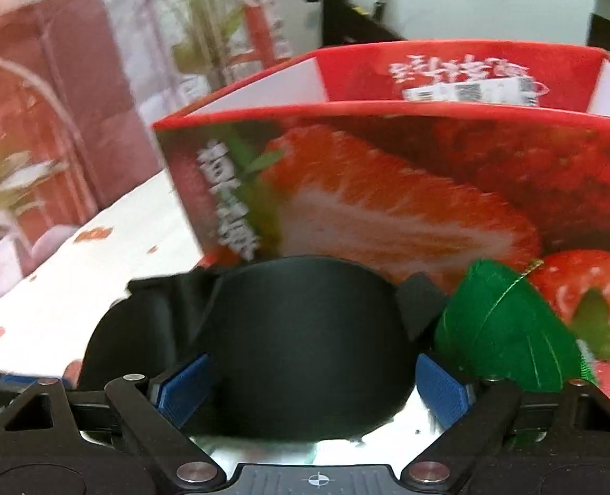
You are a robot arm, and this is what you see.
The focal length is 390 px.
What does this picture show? A gripper's fingers are in front of a black object and a shiny green object, with a red box printed with strawberries behind them.
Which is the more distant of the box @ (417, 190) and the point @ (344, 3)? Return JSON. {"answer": "point @ (344, 3)"}
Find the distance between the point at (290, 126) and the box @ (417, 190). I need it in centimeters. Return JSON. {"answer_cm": 7.0}
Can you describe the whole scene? A red box with strawberry pictures and white lettering stands open on a light surface with reddish patterns. In front of it are a smooth black object and a shiny green fabric-like object with a thin gold cord. The dark gripper with blue pads reaches in from the bottom of the view.
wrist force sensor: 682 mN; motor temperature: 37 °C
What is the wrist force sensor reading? 682 mN
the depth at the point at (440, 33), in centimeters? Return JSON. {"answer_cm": 94.4}
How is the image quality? The scene is well lit, but the picture is a little soft and grainy.
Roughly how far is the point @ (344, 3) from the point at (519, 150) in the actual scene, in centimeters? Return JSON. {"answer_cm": 81.6}
